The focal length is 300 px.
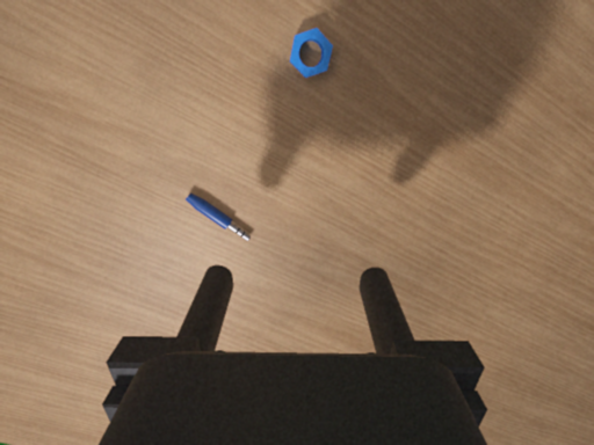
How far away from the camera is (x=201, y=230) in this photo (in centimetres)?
16.8

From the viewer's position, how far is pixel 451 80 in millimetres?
139

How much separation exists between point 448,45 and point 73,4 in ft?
0.514

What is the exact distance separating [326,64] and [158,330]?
0.187 m

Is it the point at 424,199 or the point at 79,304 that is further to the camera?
the point at 79,304

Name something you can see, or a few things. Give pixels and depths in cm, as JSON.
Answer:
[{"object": "nut", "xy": [324, 52], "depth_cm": 12.5}, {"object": "plug", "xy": [215, 214], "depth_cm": 15.7}]

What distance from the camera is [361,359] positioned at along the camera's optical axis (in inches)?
2.37

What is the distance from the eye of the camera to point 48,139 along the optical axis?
0.472 feet

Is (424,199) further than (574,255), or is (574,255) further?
(574,255)

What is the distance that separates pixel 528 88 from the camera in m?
0.142

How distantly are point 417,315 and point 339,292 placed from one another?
58mm

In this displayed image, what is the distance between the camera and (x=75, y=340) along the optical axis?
0.201 m

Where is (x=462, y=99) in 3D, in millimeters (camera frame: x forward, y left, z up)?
(143, -78, 58)

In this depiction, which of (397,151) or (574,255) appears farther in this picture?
(574,255)

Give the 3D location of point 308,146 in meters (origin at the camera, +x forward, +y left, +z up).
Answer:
(0.150, -0.005, 0.038)

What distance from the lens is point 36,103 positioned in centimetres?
13.7

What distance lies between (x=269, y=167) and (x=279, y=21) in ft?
0.206

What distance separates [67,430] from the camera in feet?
0.797
